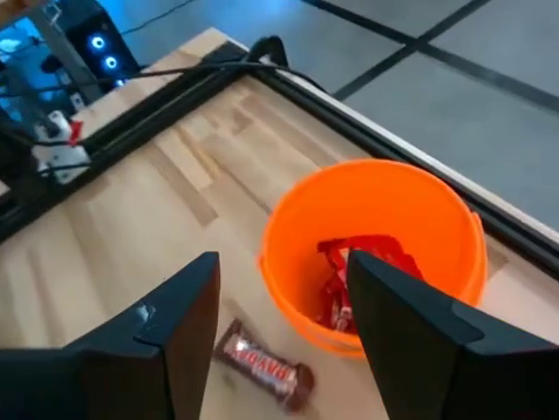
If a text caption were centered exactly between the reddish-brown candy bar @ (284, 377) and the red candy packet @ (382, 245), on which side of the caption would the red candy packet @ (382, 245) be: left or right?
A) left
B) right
B) right
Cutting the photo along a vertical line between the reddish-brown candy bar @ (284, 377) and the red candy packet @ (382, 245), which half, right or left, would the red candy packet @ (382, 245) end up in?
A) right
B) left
A) right
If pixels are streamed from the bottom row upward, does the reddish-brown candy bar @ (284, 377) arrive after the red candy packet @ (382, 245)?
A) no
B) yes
A) no
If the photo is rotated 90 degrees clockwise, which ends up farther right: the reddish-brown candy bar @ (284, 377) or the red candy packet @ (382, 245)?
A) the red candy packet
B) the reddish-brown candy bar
A) the red candy packet
